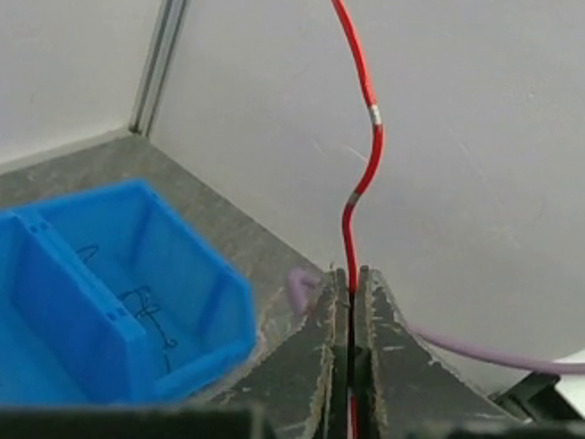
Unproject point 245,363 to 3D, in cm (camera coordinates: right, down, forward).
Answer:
(-0.6, 1.9, 9.4)

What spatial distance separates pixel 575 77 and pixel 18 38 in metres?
0.675

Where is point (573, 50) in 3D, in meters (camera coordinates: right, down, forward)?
(0.324, -0.195, 0.767)

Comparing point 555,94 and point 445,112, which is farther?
point 445,112

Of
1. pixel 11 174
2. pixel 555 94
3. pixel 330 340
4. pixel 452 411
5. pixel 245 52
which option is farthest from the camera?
pixel 245 52

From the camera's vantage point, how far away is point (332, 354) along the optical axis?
0.341 feet

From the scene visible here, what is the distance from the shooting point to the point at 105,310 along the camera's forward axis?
67.0cm

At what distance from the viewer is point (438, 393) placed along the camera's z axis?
0.083 metres

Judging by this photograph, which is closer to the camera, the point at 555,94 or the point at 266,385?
the point at 266,385

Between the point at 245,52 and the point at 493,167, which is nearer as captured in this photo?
the point at 493,167

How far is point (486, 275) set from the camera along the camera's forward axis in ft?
3.019

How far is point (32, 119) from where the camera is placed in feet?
3.226

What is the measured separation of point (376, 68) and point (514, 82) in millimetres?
187

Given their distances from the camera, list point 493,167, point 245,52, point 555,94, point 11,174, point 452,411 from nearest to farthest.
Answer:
point 452,411, point 555,94, point 493,167, point 11,174, point 245,52

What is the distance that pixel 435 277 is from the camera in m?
0.963

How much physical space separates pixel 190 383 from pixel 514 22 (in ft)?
1.787

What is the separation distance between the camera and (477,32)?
82.2 centimetres

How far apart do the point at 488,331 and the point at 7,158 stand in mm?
698

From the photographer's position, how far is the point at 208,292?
798mm

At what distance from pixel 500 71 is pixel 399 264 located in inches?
12.31

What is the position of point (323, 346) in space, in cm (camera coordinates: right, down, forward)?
(0.5, 1.8, 10.1)

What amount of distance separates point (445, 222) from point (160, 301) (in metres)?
0.383

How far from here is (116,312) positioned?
67.1 centimetres
